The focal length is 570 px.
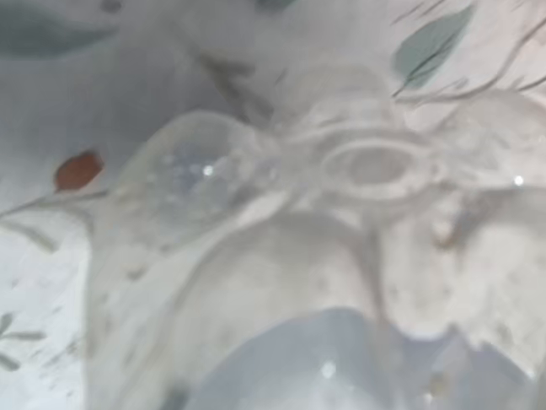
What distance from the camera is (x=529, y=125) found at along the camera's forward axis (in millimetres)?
170

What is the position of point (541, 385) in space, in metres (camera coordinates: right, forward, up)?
(0.039, 0.082, -0.024)

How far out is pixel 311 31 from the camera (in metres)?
0.147

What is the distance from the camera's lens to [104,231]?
15.5cm

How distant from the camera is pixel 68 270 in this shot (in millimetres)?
158

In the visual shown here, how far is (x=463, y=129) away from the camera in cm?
16.6

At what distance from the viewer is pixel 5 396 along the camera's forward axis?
16.8 centimetres

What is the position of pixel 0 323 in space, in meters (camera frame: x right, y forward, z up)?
(-0.065, 0.160, -0.025)

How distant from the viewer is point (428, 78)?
159mm

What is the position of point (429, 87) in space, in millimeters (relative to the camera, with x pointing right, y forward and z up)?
(47, 159, 32)

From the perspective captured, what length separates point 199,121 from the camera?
0.490 feet

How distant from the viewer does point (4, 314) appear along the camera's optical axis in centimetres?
15.9
